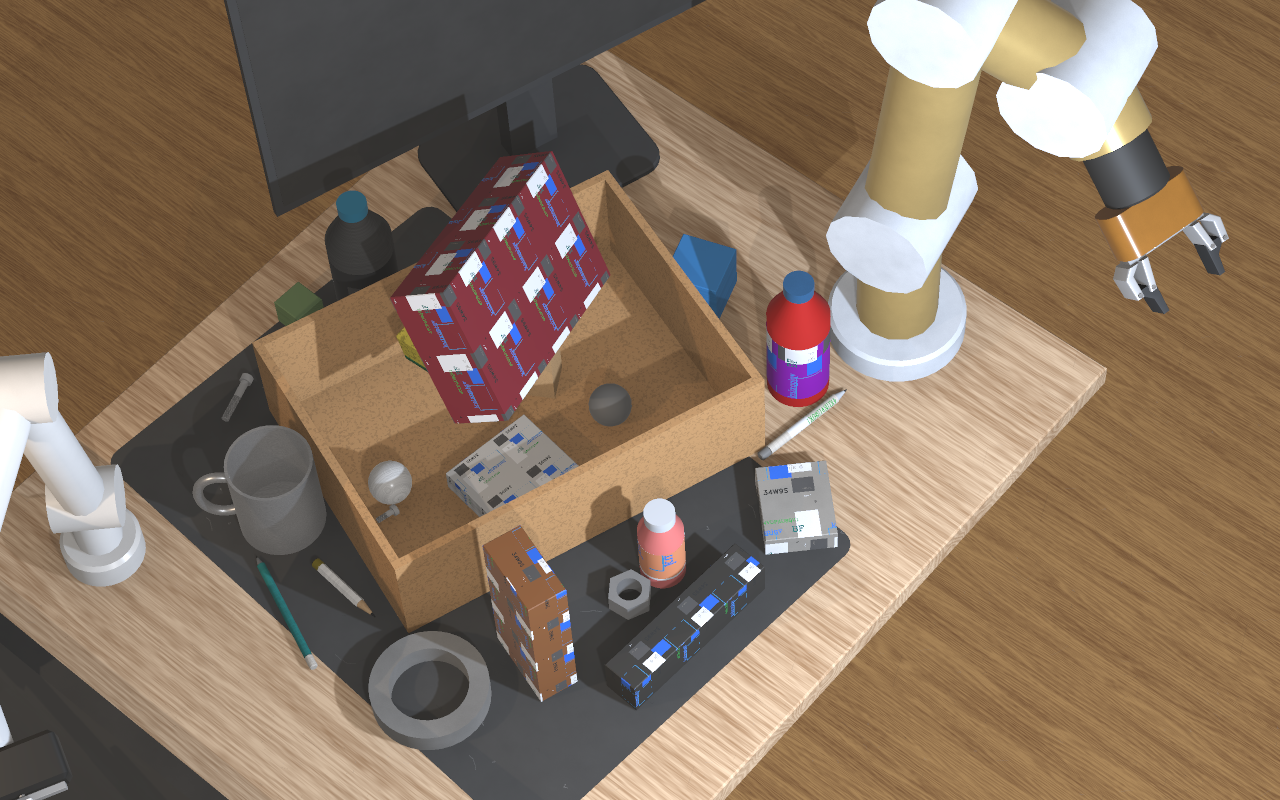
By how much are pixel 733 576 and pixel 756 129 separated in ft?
5.21

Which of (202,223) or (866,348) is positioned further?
(202,223)

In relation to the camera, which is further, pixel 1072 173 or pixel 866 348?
pixel 1072 173

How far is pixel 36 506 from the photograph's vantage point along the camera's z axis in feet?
9.63

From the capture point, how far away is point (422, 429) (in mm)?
2964

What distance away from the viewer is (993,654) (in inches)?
149.83

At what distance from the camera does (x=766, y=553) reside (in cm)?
286.9

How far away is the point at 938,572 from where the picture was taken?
3.88 meters

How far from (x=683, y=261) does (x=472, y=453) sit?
0.30 metres

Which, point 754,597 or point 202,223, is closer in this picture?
point 754,597

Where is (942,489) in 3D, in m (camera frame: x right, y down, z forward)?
(0.296, 0.088, 2.905)

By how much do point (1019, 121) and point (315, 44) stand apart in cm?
67.0

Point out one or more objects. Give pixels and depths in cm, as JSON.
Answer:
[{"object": "box", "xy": [508, 467], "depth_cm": 290.4}, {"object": "pen", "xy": [800, 425], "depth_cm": 294.2}]

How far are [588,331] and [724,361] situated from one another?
0.19 meters

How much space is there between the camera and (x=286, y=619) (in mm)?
2845

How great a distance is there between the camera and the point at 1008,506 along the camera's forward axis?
3927mm

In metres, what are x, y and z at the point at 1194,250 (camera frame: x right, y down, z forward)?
(0.774, -0.209, 4.145)

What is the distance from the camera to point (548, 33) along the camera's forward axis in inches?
118.06
